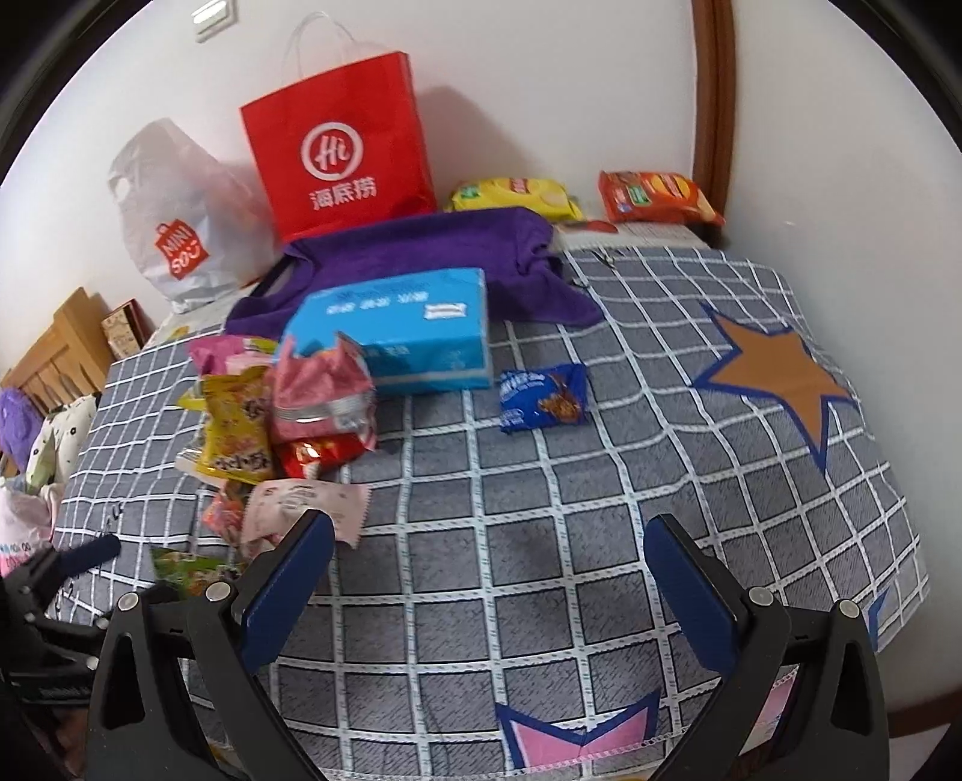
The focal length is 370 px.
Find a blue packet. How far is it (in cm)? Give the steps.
Location: (545, 397)
Edges: (500, 403), (587, 392)
Size in the image = √((587 − 500)² + (403 − 392)²) = 88 px
Real size ≈ 6.0 cm
Depth = focal length × real size / size in the image = 370 × 6.0 / 88 = 25.2 cm
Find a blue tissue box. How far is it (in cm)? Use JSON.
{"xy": [403, 337], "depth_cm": 22.9}
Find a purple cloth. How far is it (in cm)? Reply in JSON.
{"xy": [421, 253], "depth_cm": 42.3}
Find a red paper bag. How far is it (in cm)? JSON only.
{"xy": [343, 151], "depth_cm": 36.4}
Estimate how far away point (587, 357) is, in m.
0.28
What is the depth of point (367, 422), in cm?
22.1
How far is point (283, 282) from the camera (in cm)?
41.5
